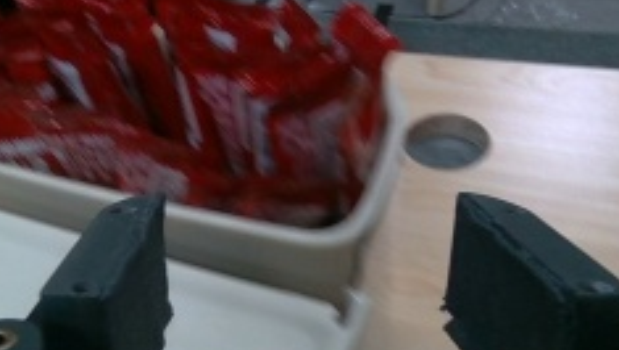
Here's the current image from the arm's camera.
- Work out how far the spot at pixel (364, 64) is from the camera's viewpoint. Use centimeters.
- 14.9 cm
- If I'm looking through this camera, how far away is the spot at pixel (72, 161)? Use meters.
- 0.161 m
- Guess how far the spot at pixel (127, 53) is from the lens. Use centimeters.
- 17.0 cm
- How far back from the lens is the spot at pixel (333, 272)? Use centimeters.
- 13.8 cm
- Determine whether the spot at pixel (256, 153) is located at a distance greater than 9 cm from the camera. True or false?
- True
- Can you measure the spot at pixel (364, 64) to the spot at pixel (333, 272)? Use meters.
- 0.053 m
